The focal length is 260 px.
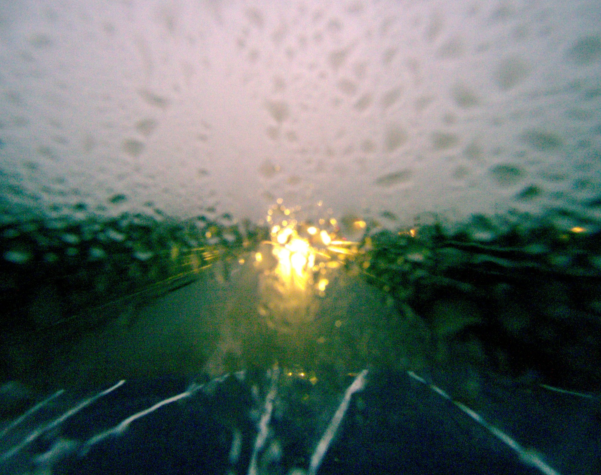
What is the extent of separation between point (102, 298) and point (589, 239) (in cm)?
2091

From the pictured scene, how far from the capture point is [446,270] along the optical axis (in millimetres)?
7110

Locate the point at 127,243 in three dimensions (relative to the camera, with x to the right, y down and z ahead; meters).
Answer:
(-19.16, 0.64, 27.05)

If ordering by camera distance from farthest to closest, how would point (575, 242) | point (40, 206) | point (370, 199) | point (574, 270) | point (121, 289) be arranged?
point (40, 206) > point (575, 242) > point (121, 289) > point (574, 270) > point (370, 199)

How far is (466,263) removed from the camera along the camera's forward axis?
594 cm

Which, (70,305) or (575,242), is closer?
(70,305)

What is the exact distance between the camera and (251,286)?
9.01 meters

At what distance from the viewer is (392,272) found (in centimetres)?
1121

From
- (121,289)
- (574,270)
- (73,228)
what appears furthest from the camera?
(73,228)

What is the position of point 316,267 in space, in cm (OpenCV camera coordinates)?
(83, 168, 1472)

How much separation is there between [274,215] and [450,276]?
5.10 metres

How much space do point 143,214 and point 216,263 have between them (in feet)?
49.4

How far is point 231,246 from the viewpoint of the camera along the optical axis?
26316 millimetres

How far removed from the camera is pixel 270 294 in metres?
7.90

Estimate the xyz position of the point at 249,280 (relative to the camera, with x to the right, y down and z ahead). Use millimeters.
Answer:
(-2113, 1738, 10317)

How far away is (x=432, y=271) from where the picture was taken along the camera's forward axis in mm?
6997

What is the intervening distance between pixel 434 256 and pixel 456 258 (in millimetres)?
1002

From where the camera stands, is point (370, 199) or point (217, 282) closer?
point (370, 199)

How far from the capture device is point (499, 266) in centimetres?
510

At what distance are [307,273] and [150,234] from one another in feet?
66.1

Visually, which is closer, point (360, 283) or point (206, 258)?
point (360, 283)

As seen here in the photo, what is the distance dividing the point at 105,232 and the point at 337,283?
1132 inches

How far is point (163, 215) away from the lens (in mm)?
29500
